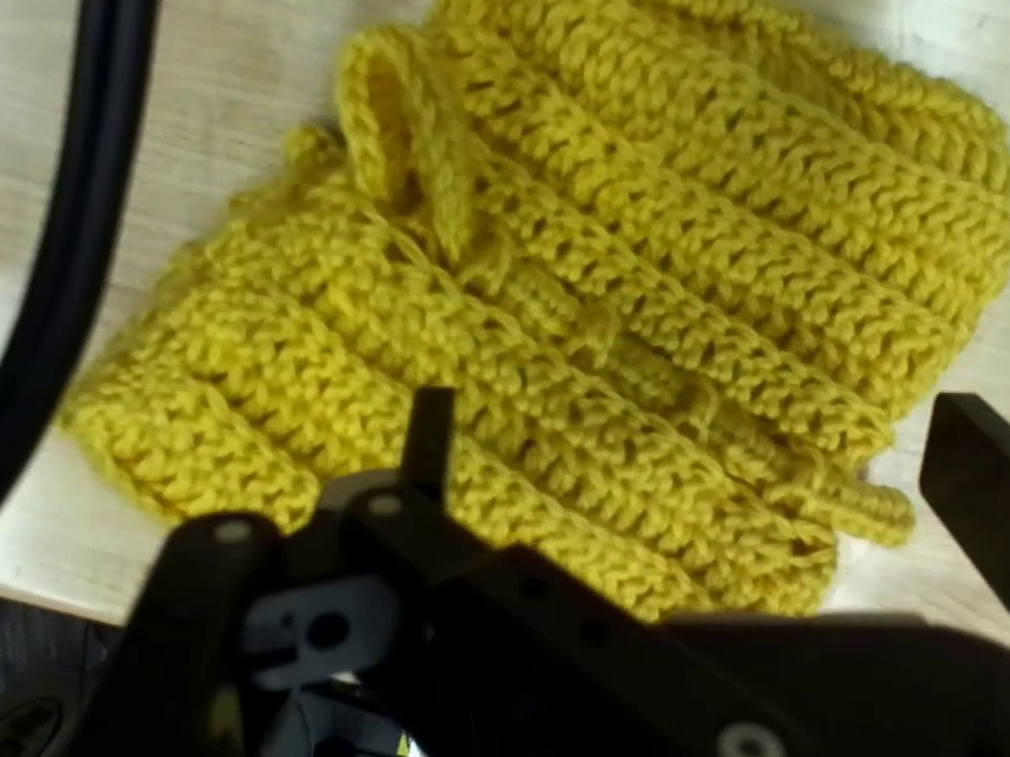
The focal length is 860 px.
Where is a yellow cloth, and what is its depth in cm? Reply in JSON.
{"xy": [649, 224], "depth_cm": 19.3}
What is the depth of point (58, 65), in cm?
20.5
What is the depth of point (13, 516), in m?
0.239
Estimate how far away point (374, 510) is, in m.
0.114
